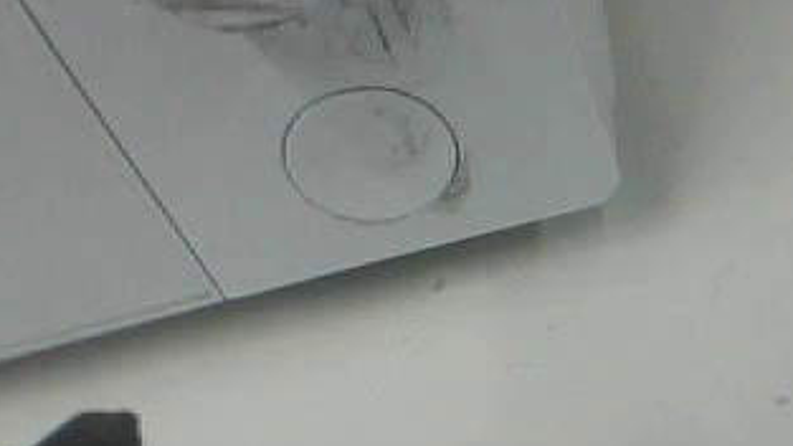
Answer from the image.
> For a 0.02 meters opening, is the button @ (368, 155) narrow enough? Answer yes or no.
No
